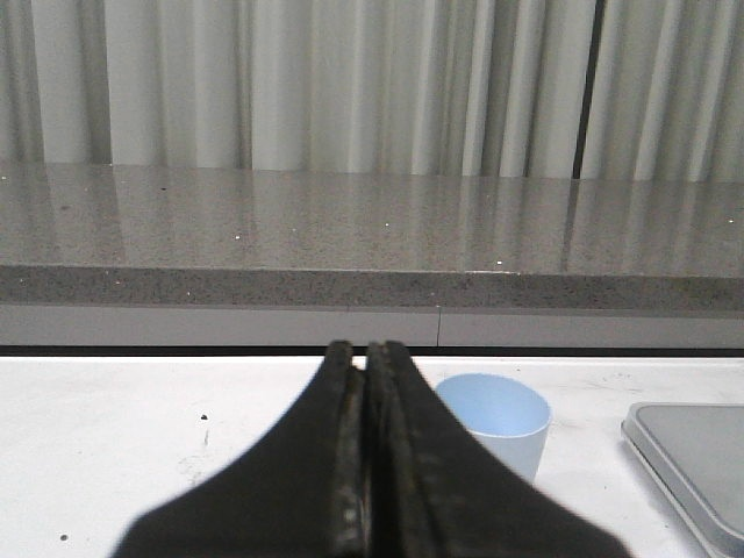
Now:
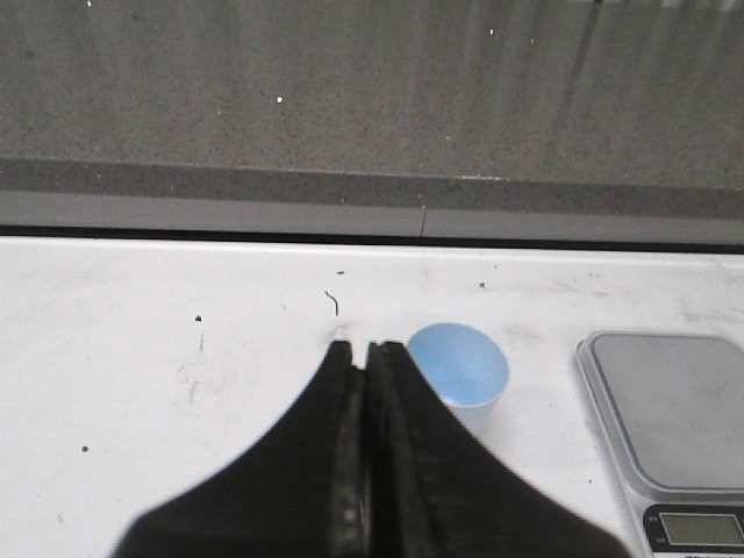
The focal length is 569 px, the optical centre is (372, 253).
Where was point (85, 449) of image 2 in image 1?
[64, 537]
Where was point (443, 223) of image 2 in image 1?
[459, 327]
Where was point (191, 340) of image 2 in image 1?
[195, 435]
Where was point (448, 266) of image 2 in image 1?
[468, 369]
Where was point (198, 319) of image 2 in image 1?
[204, 417]
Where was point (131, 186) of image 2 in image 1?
[147, 293]
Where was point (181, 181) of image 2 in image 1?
[197, 287]
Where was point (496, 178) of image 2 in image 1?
[507, 272]
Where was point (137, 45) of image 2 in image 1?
[164, 202]
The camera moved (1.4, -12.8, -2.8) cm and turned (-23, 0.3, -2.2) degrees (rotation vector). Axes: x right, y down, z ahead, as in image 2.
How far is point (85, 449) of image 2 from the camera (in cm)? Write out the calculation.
In image 1: (64, 537)
Lens distortion: small
With the camera's turn undone = (64, 537) rotated by (23, -0.3, 2.2) degrees = (86, 278)
Parallax in y = 278 − 449 = -171 px
Pixels from centre = 278 − 253 = 25 px
Depth = (focal length × move down − pixels from centre × move ahead) / parallax = (569 × (-12.8) − 25 × (-2.8)) / (-171) = (-7283.2 − (-70)) / (-171) = -7213.2 / (-171) = 42.2 cm
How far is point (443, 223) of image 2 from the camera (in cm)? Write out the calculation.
In image 1: (459, 327)
Lens distortion: small
With the camera's turn undone = (459, 327) rotated by (23, -0.3, 2.2) degrees = (460, 98)
Parallax in y = 98 − 223 = -125 px
Pixels from centre = 98 − 253 = -155 px
Depth = (focal length × move down − pixels from centre × move ahead) / parallax = (569 × (-12.8) − (-155) × (-2.8)) / (-125) = (-7283.2 − 434) / (-125) = -7717.2 / (-125) = 61.7 cm
